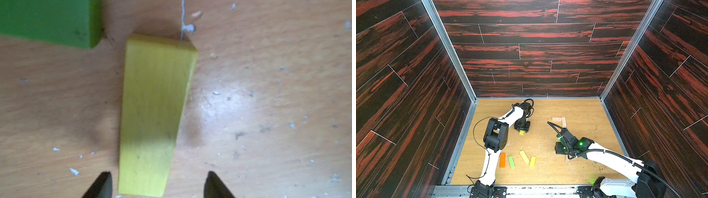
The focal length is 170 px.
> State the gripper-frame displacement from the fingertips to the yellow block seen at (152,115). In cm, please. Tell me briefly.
The fingertips need to go 0.1 cm left, 4.1 cm up and 0.1 cm forward.
